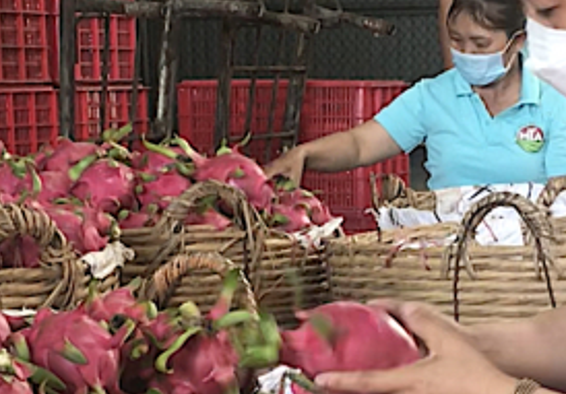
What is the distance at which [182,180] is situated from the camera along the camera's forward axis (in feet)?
9.84

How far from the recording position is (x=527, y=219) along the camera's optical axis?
2.42m

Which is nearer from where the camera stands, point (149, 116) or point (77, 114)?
point (77, 114)

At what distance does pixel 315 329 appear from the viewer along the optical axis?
1486 mm

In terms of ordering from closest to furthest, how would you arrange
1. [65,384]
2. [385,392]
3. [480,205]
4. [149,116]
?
[385,392] → [65,384] → [480,205] → [149,116]

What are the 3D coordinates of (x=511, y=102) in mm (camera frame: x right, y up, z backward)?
(502, 209, -3370)

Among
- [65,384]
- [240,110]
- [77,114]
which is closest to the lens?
[65,384]

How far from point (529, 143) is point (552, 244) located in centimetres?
91

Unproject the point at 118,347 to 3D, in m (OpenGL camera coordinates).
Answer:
(-0.18, -0.16, -1.69)

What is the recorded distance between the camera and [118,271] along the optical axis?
2.67 metres

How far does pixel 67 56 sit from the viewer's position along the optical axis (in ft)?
12.8

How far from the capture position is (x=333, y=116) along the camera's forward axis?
560 cm

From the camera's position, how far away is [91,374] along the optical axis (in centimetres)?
164

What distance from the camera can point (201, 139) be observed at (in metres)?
5.55

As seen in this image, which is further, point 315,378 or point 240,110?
point 240,110

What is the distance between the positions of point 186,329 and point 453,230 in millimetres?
1040

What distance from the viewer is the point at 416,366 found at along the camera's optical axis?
1.37m

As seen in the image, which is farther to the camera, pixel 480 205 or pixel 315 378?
pixel 480 205

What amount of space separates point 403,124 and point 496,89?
0.23 meters

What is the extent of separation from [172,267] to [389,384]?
0.64 metres

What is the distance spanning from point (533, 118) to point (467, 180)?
21 cm

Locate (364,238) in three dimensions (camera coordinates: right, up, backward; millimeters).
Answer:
(150, -76, -2822)

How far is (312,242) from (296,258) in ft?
0.28
